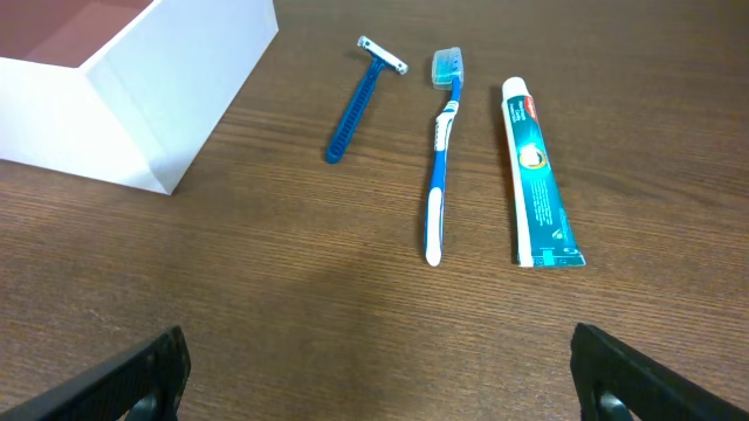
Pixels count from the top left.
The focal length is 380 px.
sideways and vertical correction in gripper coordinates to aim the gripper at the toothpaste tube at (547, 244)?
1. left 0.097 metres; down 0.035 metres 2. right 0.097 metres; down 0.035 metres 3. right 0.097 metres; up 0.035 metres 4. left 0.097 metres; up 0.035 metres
2
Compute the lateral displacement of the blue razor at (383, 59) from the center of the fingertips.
Right 0.008 metres
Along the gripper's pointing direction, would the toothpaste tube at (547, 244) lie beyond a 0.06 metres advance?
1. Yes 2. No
1
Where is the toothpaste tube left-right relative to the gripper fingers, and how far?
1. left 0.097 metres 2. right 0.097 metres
2
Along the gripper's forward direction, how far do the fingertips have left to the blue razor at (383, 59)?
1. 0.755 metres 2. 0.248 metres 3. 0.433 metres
2
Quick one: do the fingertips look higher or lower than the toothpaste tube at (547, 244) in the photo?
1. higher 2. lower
2
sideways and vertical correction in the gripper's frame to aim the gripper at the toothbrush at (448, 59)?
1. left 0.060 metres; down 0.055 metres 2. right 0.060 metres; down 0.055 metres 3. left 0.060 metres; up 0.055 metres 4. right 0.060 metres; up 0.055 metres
4
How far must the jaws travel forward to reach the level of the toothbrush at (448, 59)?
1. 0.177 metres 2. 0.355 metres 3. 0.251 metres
3
